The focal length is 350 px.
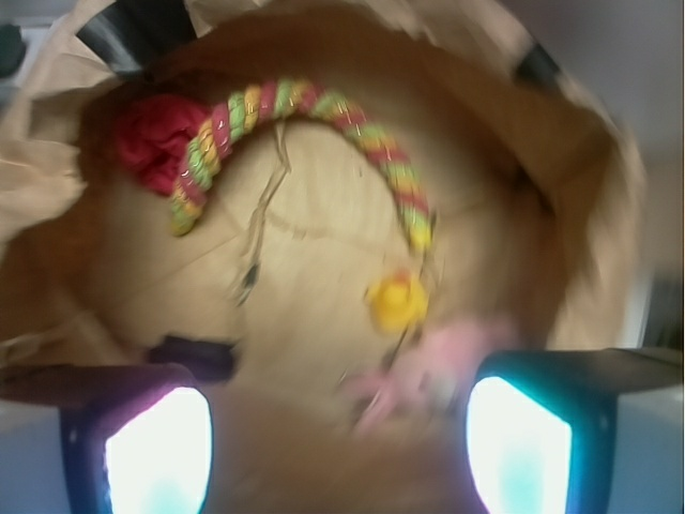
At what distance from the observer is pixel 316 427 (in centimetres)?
21.8

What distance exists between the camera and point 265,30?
170 millimetres

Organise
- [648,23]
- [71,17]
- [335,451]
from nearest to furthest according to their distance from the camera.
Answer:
[71,17] < [335,451] < [648,23]

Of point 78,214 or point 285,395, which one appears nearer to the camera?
point 78,214

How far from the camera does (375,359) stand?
0.738 feet

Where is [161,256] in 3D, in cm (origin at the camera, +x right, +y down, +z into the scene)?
(-10.0, -0.3, 21.2)

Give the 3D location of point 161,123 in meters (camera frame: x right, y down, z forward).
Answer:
(-0.083, -0.070, 0.173)

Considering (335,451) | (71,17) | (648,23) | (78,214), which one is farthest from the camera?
(648,23)

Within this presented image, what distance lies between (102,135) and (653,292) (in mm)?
369

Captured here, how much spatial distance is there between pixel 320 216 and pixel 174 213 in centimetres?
8.6

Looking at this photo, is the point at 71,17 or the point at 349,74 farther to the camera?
the point at 349,74

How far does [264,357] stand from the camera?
8.65 inches

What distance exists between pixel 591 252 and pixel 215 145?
170 millimetres

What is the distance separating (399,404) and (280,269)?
0.11 m

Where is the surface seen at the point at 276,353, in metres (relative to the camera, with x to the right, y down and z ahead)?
(-0.031, 0.057, 0.221)

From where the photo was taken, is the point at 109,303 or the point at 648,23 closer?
the point at 109,303

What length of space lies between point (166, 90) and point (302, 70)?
0.08 meters

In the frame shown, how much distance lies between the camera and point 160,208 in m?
0.21

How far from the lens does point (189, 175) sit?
176 mm

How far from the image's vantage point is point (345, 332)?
225 millimetres

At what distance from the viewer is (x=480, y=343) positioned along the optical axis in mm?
193

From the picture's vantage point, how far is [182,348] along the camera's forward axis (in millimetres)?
212

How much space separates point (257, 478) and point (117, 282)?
0.481 feet
